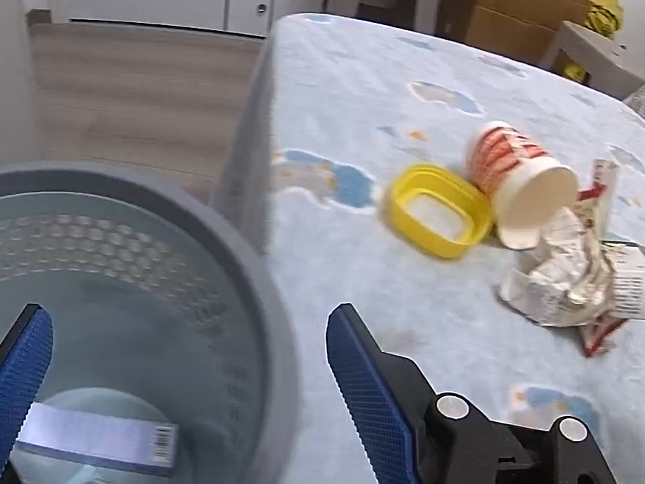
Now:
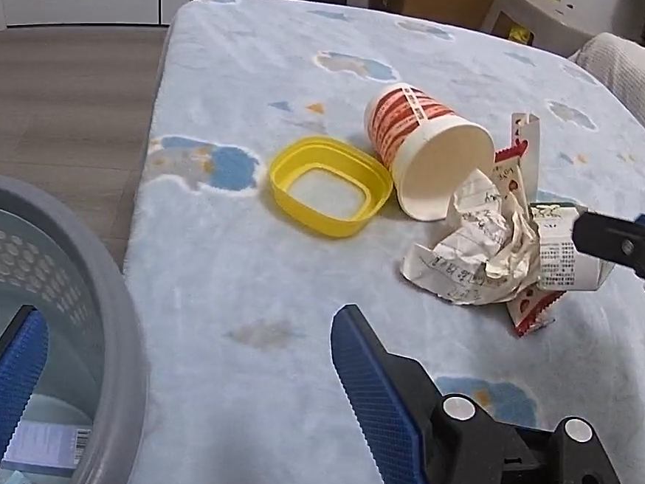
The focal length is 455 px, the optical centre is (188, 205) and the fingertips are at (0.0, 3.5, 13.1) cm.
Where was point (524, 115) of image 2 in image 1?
[604, 161]
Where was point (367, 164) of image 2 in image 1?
[470, 194]
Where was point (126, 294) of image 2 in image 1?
[276, 297]
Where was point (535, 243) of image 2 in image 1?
[609, 275]
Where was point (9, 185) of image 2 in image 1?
[143, 180]
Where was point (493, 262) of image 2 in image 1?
[574, 290]
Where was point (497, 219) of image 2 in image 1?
[580, 252]
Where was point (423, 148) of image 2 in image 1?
[526, 185]
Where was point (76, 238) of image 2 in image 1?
[226, 238]
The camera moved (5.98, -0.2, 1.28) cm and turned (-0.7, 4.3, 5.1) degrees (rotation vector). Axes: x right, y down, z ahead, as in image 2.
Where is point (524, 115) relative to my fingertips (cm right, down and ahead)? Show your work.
In image 1: (604, 161)
Lens distortion: too large to triangulate
Depth by eye ≈ 22.1 cm
Right of the camera ≈ 20.7 cm
Down from the camera ≈ -5.6 cm
Offset = (right, down, depth) − fingertips = (20.7, -5.6, 22.1) − (0.0, 3.5, 13.1) = (20.7, -9.1, 9.0) cm
Would closing now pinch that exact spot? no
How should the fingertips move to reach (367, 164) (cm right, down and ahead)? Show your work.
In image 1: (470, 194)
Lens distortion: too large to triangulate
Depth by eye ≈ 28.2 cm
Right of the camera ≈ 11.8 cm
Down from the camera ≈ -2.7 cm
Offset = (right, down, depth) − fingertips = (11.8, -2.7, 28.2) − (0.0, 3.5, 13.1) = (11.8, -6.2, 15.1) cm
Would closing now pinch that exact spot? no
